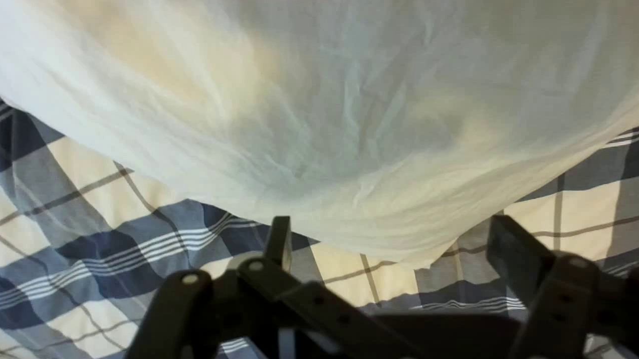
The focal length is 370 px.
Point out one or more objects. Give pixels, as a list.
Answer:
- white pillow (325, 125)

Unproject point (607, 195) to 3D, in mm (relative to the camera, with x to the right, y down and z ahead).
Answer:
(417, 23, 530)

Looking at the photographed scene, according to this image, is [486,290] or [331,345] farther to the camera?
[486,290]

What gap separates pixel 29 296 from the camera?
69.3 cm

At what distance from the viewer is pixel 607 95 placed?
29.2cm

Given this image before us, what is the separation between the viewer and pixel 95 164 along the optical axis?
51.5cm

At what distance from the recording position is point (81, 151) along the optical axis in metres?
0.51

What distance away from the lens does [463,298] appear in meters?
0.63

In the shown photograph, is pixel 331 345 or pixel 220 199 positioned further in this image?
pixel 220 199

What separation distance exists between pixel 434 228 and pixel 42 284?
0.69 metres

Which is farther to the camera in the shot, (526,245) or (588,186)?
(588,186)

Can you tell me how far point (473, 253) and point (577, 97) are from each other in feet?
1.09

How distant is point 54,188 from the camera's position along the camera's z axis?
53.6 centimetres

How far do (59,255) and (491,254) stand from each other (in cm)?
69.6

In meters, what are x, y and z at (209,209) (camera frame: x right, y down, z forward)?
(-0.166, 0.046, 0.557)

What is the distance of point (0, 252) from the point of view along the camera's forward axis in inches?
24.51

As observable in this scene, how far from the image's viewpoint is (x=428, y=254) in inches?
19.48
